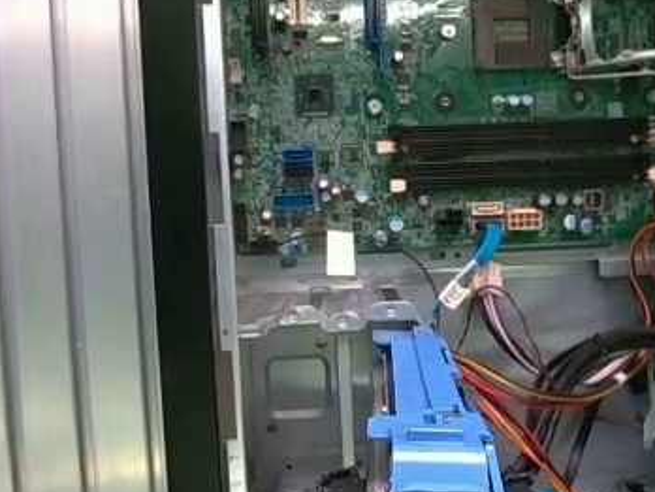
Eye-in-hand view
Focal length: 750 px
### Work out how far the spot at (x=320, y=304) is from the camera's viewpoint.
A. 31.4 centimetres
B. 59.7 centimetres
A

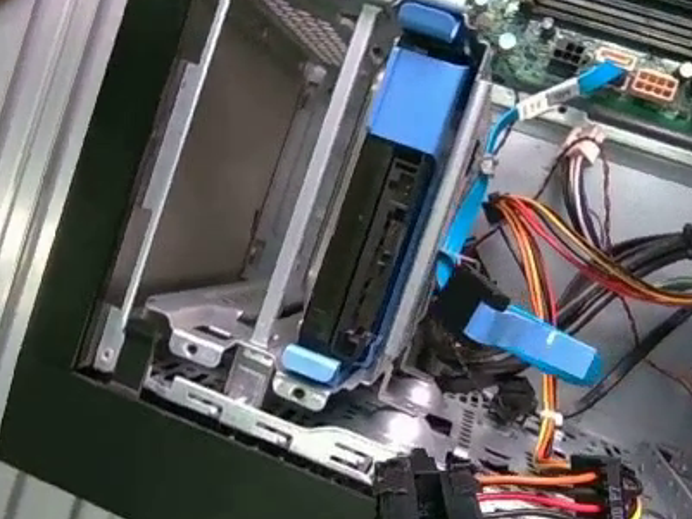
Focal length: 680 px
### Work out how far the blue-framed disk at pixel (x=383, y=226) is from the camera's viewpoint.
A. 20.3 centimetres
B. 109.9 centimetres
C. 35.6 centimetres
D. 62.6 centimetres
A

